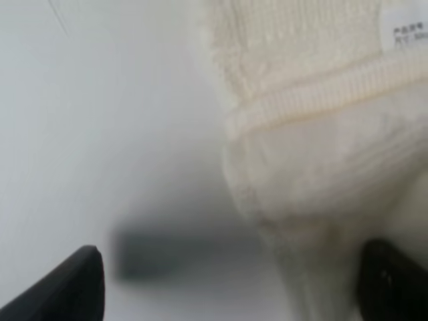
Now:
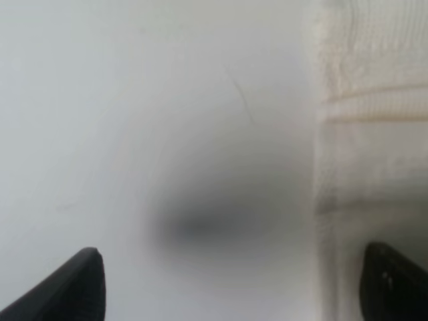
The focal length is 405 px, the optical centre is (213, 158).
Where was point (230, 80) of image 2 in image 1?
out of view
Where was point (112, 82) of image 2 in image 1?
out of view
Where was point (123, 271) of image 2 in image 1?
out of view
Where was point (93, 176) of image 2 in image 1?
out of view
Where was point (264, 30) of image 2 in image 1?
out of view
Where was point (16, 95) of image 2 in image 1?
out of view
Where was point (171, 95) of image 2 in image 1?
out of view
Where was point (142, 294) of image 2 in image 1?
out of view
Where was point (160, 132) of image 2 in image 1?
out of view
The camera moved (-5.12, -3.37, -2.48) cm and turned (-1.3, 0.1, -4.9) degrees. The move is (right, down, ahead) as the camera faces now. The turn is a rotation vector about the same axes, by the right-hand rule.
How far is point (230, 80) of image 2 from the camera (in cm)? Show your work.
In image 1: out of view, so can't triangulate
Depth ≈ 11.8 cm
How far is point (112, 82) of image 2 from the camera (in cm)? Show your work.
In image 1: out of view, so can't triangulate
Depth ≈ 12.2 cm
